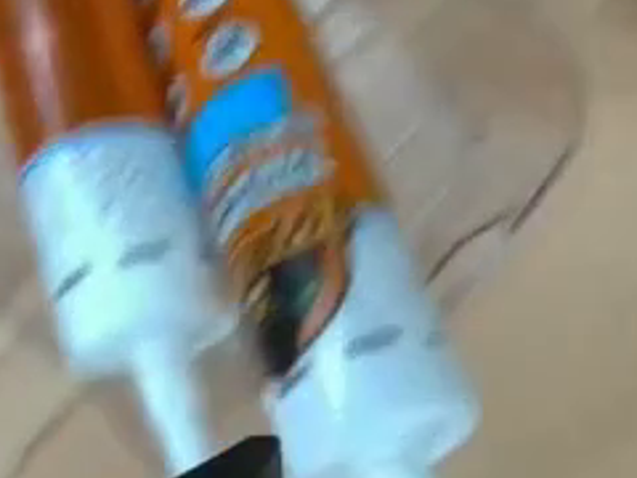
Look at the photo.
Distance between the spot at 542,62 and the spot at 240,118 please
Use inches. 6.5 inches.
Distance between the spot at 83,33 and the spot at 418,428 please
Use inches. 6.1 inches.
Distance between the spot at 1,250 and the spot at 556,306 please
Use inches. 9.0 inches.
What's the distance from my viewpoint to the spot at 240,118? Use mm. 249 millimeters.
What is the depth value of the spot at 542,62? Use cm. 35.9 centimeters.
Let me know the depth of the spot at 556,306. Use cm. 35.9 centimeters.
